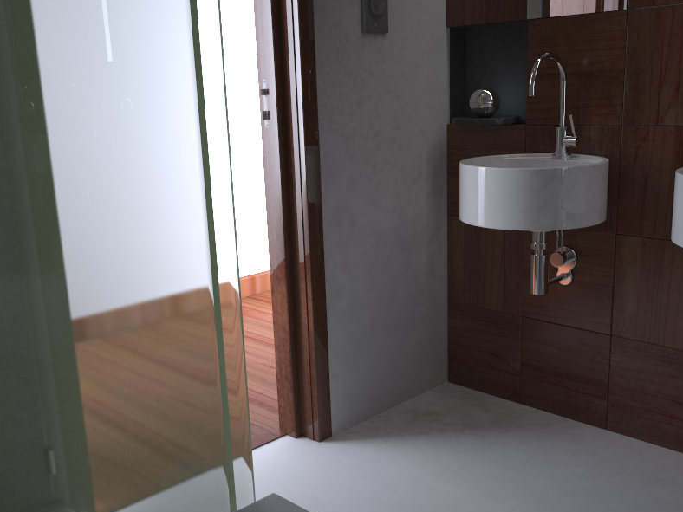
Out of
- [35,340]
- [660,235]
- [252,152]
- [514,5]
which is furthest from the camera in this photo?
[252,152]

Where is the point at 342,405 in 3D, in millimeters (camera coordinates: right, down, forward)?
(4, 484, 2484)

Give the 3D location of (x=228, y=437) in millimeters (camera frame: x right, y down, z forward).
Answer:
(-177, 284, 1195)

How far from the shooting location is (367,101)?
2.38 metres

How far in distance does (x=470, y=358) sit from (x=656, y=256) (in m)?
0.80

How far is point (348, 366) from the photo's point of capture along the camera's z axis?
97.6 inches

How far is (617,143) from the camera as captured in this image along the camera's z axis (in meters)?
2.25

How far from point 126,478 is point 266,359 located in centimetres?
211

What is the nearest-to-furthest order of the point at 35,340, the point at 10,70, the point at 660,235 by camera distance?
the point at 10,70
the point at 35,340
the point at 660,235

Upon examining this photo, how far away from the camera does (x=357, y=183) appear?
7.87ft

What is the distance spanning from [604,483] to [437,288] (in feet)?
2.97

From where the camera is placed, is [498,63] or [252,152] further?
[252,152]

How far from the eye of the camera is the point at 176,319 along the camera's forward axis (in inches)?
43.3

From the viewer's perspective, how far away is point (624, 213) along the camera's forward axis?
2274mm

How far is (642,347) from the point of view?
230 cm

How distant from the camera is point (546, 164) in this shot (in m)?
2.34

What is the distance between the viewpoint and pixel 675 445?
2.29 metres

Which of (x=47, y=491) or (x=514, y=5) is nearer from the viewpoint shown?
(x=47, y=491)

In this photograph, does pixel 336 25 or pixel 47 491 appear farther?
pixel 336 25

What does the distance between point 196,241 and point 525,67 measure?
1762mm

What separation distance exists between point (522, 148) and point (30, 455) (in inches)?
74.6

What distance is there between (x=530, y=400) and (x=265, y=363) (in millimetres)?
1085

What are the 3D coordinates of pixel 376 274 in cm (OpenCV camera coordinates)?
(11, 6, 252)
